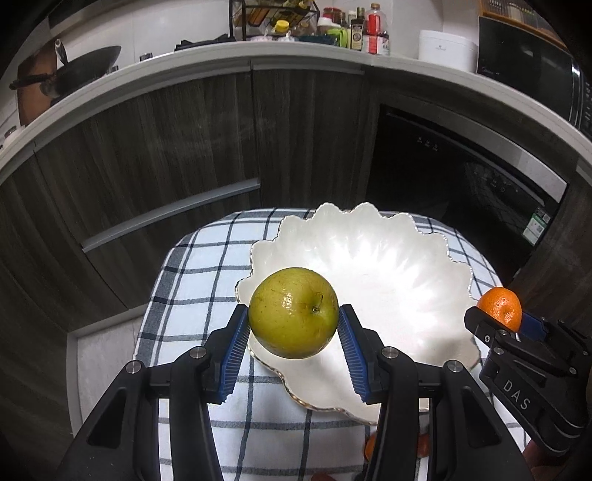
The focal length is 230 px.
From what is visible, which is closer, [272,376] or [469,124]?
[272,376]

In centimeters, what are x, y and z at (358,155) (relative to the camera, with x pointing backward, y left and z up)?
(-73.1, -23.1, 34.3)

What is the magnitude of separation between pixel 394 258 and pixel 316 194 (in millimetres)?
510

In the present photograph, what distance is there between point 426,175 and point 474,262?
331 millimetres

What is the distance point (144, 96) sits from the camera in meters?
0.327

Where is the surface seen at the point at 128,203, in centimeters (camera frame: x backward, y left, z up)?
(-47.0, 42.9, 12.7)

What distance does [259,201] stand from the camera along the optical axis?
0.676 meters

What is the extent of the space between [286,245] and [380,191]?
1.937 ft

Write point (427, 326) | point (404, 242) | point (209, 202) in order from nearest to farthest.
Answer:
point (427, 326) < point (404, 242) < point (209, 202)

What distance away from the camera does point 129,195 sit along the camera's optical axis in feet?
1.507

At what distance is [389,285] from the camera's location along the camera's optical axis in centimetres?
29.5

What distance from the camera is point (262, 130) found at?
20.81 inches

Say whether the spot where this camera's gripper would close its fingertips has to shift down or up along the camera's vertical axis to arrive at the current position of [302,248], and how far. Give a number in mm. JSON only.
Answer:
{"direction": "up", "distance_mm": 39}

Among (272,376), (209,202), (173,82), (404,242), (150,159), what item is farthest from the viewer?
(209,202)

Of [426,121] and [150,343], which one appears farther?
[426,121]

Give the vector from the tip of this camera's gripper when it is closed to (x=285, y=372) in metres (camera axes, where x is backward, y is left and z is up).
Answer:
(-0.047, 0.007, -0.069)

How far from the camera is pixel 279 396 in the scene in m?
0.201

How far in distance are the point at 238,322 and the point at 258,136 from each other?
1.831ft

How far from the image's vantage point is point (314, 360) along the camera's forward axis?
0.222 metres

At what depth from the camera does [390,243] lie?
0.314 metres

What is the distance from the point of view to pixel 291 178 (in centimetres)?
67.8

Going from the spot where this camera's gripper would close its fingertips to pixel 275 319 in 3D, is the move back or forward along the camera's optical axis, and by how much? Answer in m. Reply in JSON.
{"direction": "back", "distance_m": 0.036}

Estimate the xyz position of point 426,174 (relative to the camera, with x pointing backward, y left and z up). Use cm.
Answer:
(-53.8, -37.8, 22.0)

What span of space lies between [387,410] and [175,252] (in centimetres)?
36.4

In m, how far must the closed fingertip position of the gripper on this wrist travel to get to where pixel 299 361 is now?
0.113

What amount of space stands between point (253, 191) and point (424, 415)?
0.648 meters

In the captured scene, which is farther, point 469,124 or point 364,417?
point 469,124
